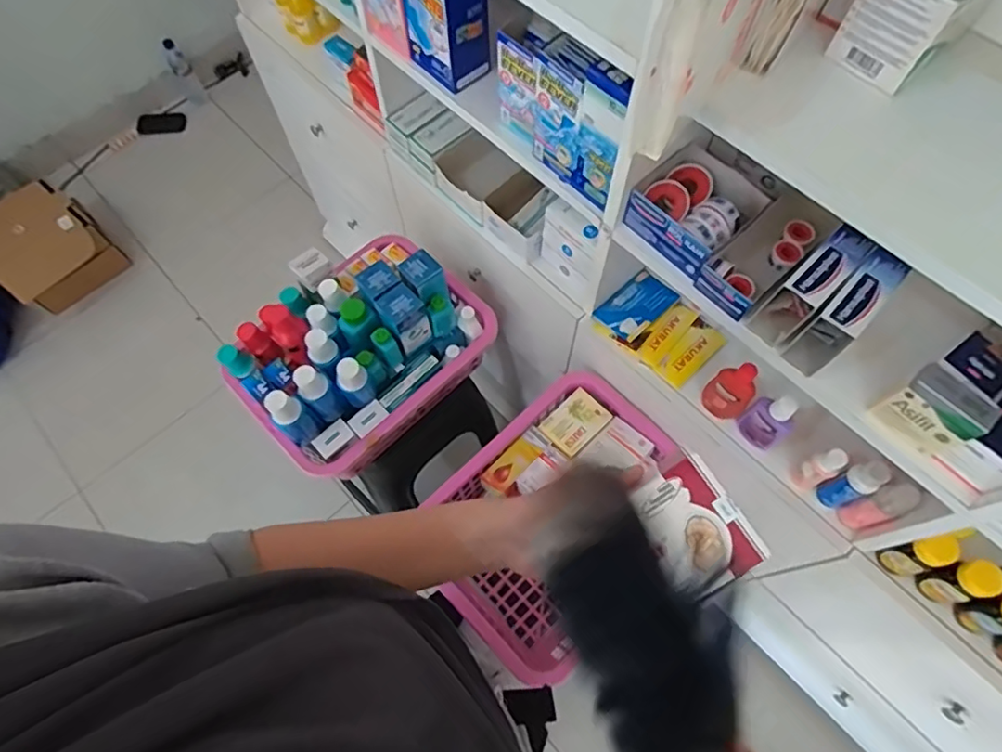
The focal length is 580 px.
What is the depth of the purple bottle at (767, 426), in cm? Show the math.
Edge pixels: (747, 442), (792, 397)
Physical size ~ 8.4 cm
Size in pixels = sqrt((792 - 747)**2 + (442 - 397)**2) = 64 px
Depth = focal length * physical size / size in pixels = 580 * 8.4 / 64 = 76.1 cm
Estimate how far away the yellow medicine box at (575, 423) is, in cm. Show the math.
Edge pixels: (553, 445), (597, 400)
Physical size ~ 10.3 cm
Size in pixels = sqrt((597 - 553)**2 + (445 - 400)**2) = 63 px
Depth = focal length * physical size / size in pixels = 580 * 10.3 / 63 = 94.8 cm
